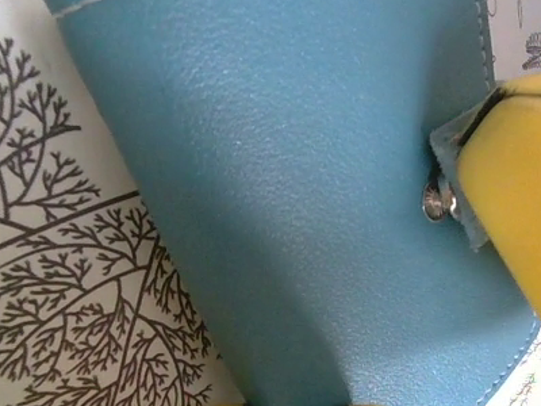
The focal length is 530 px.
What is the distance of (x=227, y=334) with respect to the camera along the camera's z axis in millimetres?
81

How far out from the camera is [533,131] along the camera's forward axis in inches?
2.87

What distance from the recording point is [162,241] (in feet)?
0.27

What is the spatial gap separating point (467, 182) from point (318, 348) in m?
0.04

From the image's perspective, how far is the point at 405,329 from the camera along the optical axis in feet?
0.31

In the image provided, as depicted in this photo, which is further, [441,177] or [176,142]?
[441,177]

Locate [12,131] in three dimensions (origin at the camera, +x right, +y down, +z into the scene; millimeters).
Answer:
(-34, -9, 71)

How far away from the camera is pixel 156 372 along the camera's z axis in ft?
0.28

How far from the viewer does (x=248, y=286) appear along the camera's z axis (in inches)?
3.03

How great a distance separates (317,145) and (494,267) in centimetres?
5.3

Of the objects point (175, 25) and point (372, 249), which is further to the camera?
point (372, 249)

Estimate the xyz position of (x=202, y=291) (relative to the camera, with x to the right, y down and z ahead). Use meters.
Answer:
(-0.010, 0.013, 0.078)

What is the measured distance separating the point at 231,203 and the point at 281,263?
12 millimetres

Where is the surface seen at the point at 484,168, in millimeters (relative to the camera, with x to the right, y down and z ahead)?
(33, -5, 79)

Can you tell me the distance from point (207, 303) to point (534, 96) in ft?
0.19

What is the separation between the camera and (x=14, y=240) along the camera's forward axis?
0.235 feet

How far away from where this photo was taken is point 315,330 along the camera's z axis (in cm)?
8.3

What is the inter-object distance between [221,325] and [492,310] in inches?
2.38

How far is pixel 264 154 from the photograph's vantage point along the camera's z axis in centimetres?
7.3

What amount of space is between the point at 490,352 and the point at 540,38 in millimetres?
95

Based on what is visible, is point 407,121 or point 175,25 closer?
point 175,25
